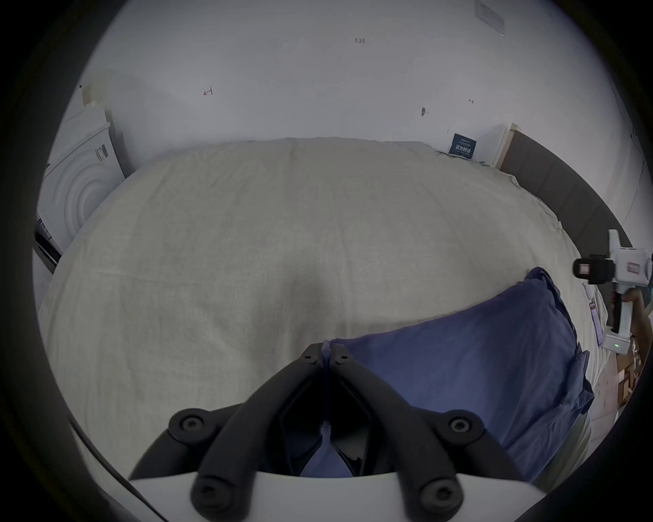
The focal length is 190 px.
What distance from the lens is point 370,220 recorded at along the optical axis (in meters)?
0.323

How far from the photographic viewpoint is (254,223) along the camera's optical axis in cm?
30.4

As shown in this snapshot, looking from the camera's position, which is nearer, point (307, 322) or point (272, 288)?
point (307, 322)

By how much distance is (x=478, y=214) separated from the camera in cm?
37.8

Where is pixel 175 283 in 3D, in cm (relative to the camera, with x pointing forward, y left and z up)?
(22.2, 21.9, -3.2)

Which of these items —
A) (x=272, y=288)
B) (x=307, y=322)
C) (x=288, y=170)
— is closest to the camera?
(x=307, y=322)

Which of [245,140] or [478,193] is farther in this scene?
[245,140]

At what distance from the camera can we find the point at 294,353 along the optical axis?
0.612 feet

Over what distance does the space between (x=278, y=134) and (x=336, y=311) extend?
33.34 inches

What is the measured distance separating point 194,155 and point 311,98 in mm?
535

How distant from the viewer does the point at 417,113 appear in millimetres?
667

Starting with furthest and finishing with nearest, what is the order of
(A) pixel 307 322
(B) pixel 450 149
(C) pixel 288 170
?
(B) pixel 450 149, (C) pixel 288 170, (A) pixel 307 322

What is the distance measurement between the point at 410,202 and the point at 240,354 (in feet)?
1.320

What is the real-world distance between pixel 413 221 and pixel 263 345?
0.319 metres

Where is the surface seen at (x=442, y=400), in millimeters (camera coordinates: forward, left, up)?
(145, -123, -148)

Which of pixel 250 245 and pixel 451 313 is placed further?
pixel 250 245

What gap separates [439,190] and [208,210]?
548 millimetres

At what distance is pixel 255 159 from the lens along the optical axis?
1.633 feet

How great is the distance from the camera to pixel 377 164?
0.503 m

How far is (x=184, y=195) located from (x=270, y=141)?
17.14 inches

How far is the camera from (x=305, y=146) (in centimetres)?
58.4

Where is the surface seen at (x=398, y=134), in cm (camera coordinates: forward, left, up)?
(75.6, -34.2, 61.0)

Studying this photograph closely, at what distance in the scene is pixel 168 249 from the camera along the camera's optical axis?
260mm
